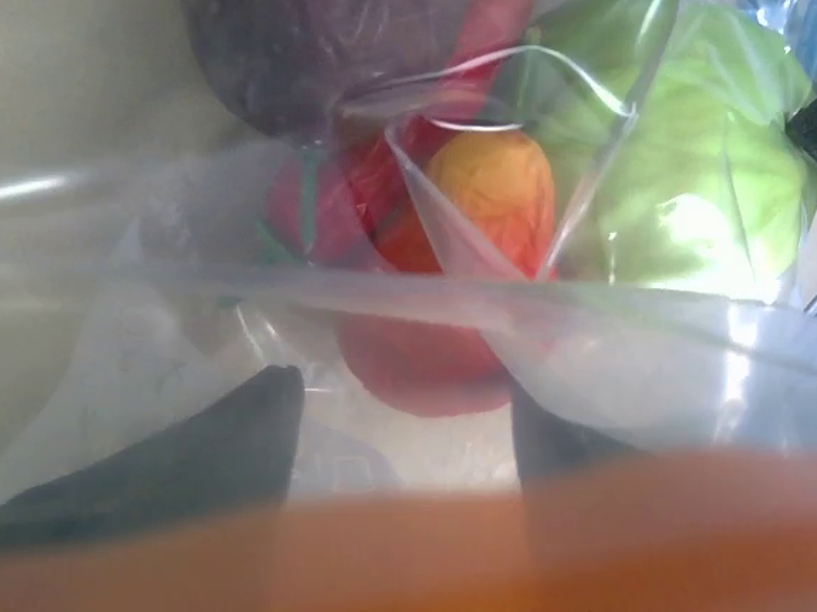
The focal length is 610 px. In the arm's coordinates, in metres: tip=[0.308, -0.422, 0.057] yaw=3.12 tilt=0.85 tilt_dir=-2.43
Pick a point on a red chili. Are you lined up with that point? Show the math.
Red chili: at (361, 185)
Going straight down, the gripper lands at: (404, 376)
Gap right in the picture ~ -0.002 m
Gap up in the picture ~ 0.045 m
Picture right, in the arm's axes = (cos(yaw), sin(yaw)) = (cos(3.12), sin(3.12)) = (-1.000, 0.022)
Picture up, in the arm's axes = (-sin(yaw), cos(yaw)) = (-0.022, -1.000)
Move = gap right * picture right + gap up * picture up = -0.002 * (-1.000, 0.022) + 0.045 * (-0.022, -1.000) = (0.001, -0.045) m
Target = tip + move = (0.308, -0.422) + (0.001, -0.045) = (0.309, -0.467) m
Distance to move = sqrt(0.001**2 + (-0.045)**2) = 0.045 m
Lined up (within 0.02 m)? 0.045 >= 0.02, so no
